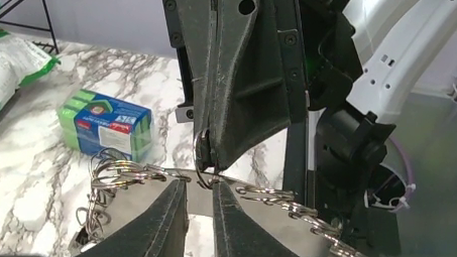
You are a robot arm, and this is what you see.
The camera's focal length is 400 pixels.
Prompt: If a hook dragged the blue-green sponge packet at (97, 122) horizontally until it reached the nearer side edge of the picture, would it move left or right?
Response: left

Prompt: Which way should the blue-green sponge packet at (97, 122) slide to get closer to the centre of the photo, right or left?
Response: right

